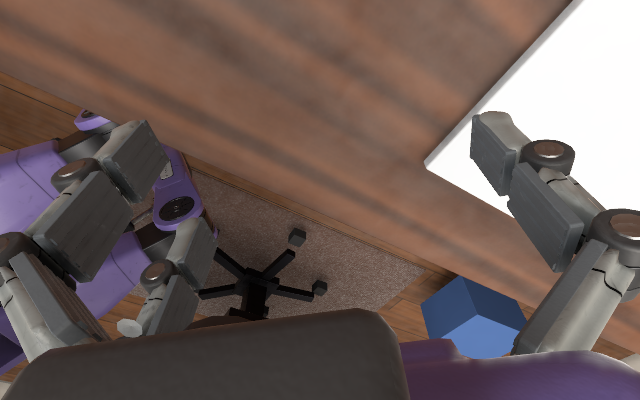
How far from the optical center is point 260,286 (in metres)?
1.317

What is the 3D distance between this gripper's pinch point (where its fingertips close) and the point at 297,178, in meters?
0.097

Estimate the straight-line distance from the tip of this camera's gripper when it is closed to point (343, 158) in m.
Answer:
0.087

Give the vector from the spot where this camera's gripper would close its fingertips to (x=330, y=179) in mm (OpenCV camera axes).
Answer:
(7, 1, 96)

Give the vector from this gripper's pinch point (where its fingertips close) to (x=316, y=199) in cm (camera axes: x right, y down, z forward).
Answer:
(-0.4, 1.6, 10.8)

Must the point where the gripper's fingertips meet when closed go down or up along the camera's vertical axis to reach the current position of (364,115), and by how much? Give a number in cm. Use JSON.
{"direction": "up", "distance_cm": 3.8}

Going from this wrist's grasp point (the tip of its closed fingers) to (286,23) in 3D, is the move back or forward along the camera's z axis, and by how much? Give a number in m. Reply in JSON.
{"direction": "forward", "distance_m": 0.031}

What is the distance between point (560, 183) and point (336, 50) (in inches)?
5.37

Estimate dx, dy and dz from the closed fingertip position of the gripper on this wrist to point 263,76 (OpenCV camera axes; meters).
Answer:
(-0.034, -0.057, 0.048)

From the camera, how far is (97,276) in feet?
1.836

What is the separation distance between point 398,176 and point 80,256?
199 millimetres

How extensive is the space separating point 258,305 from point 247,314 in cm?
13.6

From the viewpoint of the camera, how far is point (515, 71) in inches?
7.62

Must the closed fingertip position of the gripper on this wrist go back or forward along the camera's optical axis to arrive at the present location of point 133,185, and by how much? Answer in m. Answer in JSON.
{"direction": "back", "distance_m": 0.030}

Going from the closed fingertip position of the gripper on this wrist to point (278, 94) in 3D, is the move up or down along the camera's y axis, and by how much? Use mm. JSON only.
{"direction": "up", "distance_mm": 48}

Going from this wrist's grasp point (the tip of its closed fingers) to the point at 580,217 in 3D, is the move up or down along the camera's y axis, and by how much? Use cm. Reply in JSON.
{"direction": "down", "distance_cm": 2.1}

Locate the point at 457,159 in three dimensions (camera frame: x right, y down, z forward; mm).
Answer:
(91, -27, 228)

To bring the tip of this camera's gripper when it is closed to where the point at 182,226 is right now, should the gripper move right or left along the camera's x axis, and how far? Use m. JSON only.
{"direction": "left", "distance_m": 0.068}

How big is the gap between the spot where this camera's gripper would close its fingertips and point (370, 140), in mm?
86

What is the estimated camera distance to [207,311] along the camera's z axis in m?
1.637
